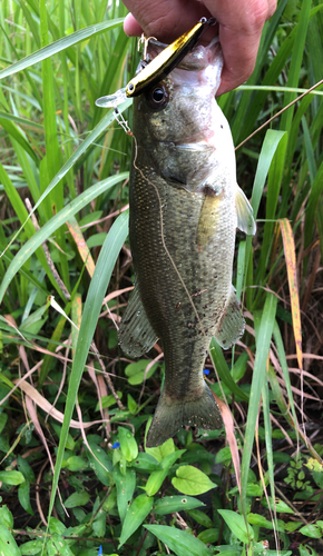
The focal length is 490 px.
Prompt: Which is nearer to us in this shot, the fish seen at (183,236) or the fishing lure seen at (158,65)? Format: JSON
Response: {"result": "fishing lure"}

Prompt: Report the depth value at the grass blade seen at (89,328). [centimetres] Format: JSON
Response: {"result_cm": 35.5}

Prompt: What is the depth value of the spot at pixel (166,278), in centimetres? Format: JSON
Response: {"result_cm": 34.3}

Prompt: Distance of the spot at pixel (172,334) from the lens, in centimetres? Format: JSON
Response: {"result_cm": 36.6}

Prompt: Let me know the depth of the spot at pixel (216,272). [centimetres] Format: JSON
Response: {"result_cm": 34.6}

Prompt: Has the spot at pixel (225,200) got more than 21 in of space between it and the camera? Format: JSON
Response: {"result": false}

